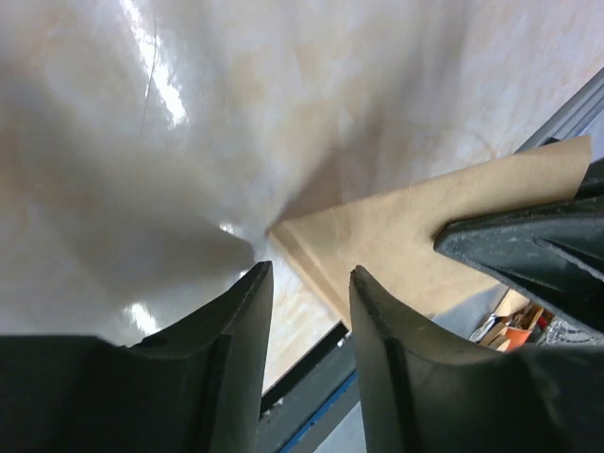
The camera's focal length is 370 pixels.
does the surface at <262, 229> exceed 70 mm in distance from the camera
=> Yes.
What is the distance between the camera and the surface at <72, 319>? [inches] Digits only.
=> 4.1
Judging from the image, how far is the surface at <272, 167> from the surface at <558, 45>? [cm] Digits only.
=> 27.4
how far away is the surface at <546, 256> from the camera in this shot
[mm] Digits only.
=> 141
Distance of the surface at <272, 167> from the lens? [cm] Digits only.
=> 13.1
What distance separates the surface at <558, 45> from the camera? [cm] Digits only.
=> 27.6
